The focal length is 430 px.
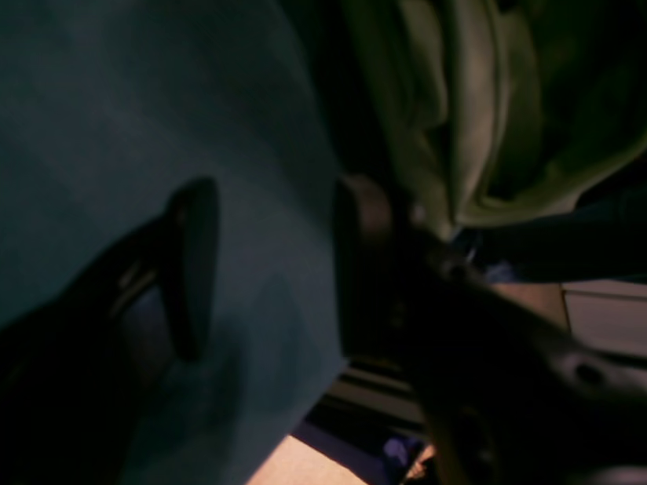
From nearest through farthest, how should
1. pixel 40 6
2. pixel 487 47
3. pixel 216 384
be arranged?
pixel 40 6
pixel 216 384
pixel 487 47

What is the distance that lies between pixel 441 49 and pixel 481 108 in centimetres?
3.0

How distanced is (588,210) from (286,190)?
800 millimetres

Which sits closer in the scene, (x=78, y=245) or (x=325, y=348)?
(x=78, y=245)

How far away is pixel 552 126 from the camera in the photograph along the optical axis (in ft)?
0.64

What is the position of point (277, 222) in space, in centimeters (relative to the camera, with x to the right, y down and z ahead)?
(-1.5, -0.6, 13.7)

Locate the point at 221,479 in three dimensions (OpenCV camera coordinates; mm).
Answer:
(-30, 69, 122)

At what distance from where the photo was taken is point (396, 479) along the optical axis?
28.7 cm

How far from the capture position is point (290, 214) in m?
0.14

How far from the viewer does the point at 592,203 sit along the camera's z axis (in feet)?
2.57

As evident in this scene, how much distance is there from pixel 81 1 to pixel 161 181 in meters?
0.04

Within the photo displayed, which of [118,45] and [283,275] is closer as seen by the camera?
[118,45]

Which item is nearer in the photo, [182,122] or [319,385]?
[182,122]

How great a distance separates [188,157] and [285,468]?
1075mm

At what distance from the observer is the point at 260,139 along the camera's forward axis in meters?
0.13

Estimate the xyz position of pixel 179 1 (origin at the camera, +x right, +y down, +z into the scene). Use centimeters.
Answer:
(-3.9, -6.5, 11.2)

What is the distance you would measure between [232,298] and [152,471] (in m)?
0.05

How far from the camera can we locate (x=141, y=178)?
105 mm

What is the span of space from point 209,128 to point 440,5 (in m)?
0.10

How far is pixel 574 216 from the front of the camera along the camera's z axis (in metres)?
0.80

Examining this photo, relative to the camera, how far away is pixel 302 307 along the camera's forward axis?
144mm

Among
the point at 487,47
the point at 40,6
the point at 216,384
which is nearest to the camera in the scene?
the point at 40,6

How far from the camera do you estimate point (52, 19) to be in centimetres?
9.0
